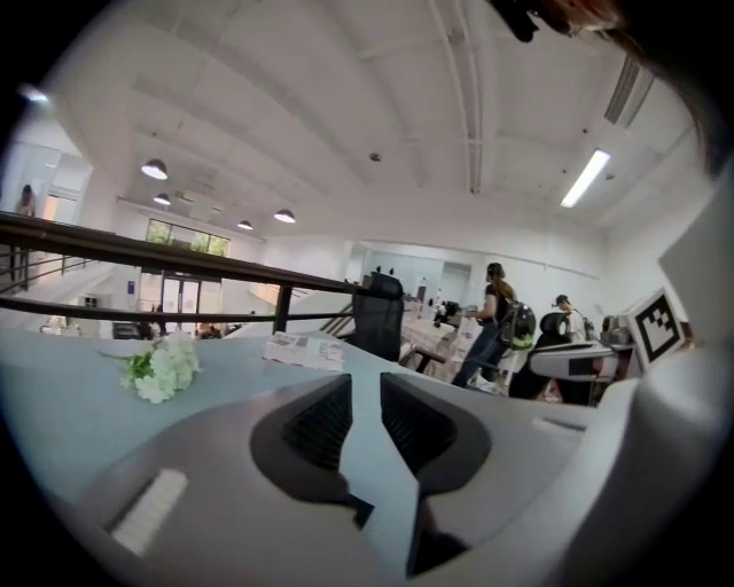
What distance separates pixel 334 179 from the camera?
13.116 ft

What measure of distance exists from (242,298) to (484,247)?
23.878 ft

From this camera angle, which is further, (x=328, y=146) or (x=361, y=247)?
(x=361, y=247)

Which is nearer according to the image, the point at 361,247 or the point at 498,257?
the point at 498,257

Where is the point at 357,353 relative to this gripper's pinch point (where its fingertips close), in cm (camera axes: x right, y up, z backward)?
(-6.3, -20.4, -56.0)

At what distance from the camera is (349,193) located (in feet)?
15.088

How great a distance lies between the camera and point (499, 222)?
2.855m

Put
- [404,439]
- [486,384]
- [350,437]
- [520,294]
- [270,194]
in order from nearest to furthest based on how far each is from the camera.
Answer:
[404,439] < [350,437] < [486,384] < [520,294] < [270,194]

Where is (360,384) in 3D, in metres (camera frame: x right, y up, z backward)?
(-0.029, -0.267, -0.450)

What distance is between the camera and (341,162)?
332.4cm

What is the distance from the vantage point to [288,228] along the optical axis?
17.954 ft

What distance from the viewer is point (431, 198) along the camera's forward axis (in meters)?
3.546

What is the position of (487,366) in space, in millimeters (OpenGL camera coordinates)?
(913, -597, -1133)

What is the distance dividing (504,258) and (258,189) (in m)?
6.816

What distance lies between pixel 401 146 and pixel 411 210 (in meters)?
1.456

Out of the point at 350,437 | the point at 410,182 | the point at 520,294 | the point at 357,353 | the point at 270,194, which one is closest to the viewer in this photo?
the point at 350,437

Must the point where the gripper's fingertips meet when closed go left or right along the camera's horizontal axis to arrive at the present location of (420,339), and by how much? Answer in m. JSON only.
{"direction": "right", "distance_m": 0.454}

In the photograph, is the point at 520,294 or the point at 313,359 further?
the point at 520,294

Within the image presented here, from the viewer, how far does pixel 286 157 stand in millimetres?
3171

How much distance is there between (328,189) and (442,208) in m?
3.199

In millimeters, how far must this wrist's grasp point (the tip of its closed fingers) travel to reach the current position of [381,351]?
1138

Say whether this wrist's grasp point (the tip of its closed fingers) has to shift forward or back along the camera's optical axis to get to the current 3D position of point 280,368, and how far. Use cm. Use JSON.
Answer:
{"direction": "forward", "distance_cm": 31.0}

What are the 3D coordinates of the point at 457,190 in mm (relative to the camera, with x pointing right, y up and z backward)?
(1899, 2194, -3277)

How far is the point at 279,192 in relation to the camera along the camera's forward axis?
4.703 metres

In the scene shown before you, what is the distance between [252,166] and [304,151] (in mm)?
1651

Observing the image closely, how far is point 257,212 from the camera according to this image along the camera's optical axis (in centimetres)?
544.8

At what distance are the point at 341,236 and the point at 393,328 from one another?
154.56 inches
